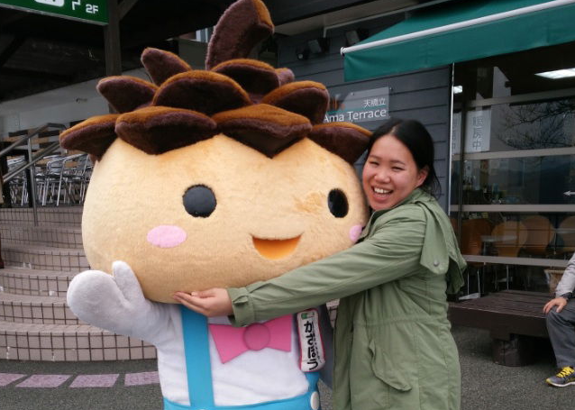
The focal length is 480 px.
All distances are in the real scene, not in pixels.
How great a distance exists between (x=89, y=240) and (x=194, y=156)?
0.48 metres

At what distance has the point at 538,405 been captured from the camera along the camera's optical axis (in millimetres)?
3571

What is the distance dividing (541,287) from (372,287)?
513 centimetres

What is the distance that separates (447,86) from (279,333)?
15.4 feet

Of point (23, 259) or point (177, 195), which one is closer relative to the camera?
point (177, 195)

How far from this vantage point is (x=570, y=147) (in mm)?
5399

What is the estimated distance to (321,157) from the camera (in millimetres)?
1706

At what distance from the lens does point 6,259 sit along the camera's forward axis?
6161 millimetres

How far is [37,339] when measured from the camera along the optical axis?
4.54m

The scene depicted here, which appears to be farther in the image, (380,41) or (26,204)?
(26,204)

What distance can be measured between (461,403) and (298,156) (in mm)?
2859

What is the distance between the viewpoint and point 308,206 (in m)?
1.59

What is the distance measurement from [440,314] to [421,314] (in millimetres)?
93

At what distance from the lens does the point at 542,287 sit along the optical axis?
5.77 meters

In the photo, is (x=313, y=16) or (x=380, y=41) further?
(x=313, y=16)

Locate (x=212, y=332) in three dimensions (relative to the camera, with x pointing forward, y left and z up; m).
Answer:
(1.65, 0.26, -0.44)

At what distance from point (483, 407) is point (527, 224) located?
2971 mm

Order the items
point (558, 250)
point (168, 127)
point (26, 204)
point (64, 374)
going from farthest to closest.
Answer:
point (26, 204)
point (558, 250)
point (64, 374)
point (168, 127)

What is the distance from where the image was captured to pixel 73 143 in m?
1.60

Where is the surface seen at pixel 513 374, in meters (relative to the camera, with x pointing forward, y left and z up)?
(4.16, -1.94, -1.46)

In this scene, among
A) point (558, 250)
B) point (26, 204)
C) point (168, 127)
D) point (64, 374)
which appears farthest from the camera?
point (26, 204)

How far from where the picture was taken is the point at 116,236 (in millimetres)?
1519

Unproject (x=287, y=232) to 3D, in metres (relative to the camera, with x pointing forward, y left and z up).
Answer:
(1.54, 0.00, -0.09)
